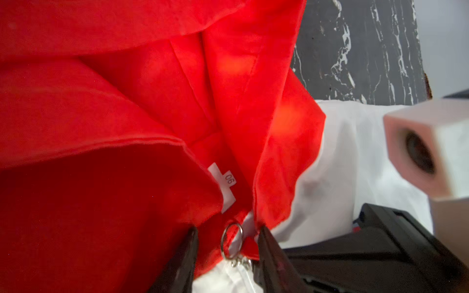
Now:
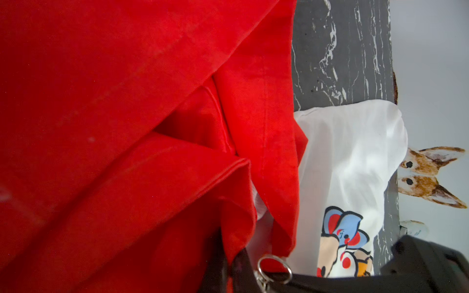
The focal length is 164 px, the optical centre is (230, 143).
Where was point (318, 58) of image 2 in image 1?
[329, 63]
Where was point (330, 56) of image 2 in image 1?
[344, 61]
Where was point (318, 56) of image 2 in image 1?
[330, 61]
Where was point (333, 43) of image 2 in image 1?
[346, 46]
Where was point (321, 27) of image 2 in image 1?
[332, 30]
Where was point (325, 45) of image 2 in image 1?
[336, 49]
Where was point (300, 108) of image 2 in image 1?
hidden
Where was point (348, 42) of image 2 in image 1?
[365, 44]
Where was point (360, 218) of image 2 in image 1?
hidden
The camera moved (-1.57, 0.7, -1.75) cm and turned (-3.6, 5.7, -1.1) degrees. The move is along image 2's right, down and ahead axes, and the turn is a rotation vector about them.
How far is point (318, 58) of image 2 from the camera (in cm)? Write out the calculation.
Same point in image 1: (329, 63)
Lens distortion: small, but non-square pixels can throw off triangulation
Estimated depth ≈ 18.7 cm
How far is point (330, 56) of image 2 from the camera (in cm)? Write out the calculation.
Same point in image 1: (344, 61)
Lens distortion: small, but non-square pixels can throw off triangulation
Estimated depth ≈ 20.1 cm
